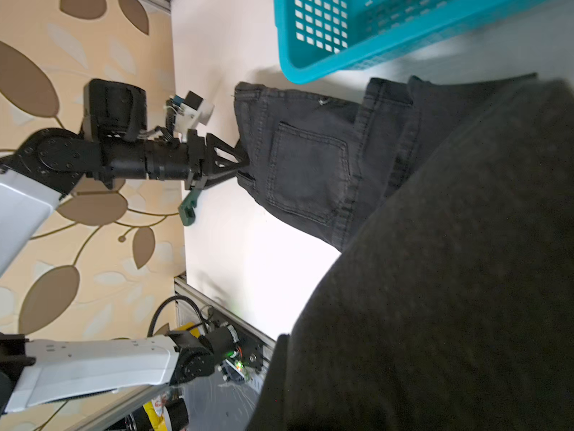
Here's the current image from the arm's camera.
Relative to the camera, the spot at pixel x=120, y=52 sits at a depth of sixty centimetres.
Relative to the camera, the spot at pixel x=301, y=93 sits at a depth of thirty-three centimetres.
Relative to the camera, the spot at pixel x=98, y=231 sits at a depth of sixty-three centimetres.
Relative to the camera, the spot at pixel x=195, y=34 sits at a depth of fifty-two centimetres.
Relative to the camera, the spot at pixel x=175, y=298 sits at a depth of sixty-five centimetres.
